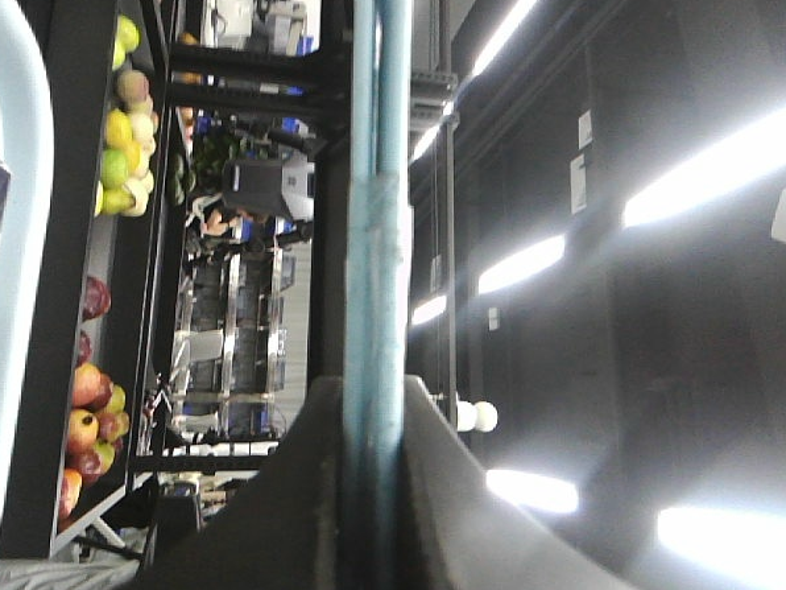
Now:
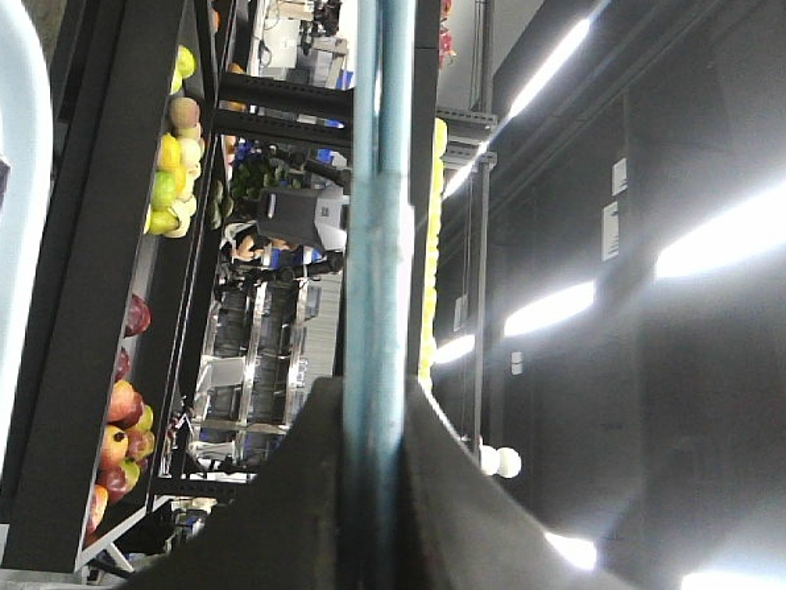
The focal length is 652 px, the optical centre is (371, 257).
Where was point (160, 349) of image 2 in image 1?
[126, 329]
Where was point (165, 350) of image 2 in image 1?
[132, 330]
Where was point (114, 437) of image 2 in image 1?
[82, 421]
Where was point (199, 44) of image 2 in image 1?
[143, 14]
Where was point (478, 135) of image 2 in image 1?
[439, 95]
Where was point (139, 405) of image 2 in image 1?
[107, 387]
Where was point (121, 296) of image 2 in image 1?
[75, 280]
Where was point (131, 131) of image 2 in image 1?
[73, 108]
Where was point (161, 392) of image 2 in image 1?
[132, 372]
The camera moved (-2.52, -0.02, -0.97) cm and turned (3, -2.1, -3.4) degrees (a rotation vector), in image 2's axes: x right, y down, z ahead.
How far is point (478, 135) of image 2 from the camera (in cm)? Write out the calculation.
Same point in image 1: (439, 95)
Lens distortion: small
With the camera's turn undone = (439, 95) rotated by (-3, 2.1, 3.4) degrees = (471, 135)
Disparity in x = 471 - 478 = -7 px, too small to triangulate
Depth ≈ 214.9 cm
